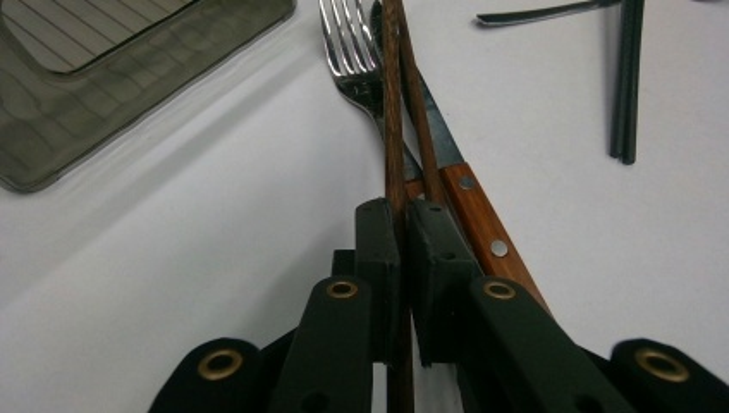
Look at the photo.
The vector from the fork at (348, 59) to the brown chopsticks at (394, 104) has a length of 70 mm.
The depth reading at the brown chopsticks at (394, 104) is 117 mm.
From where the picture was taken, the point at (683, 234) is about 147 mm away.
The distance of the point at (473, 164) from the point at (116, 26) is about 183 mm.
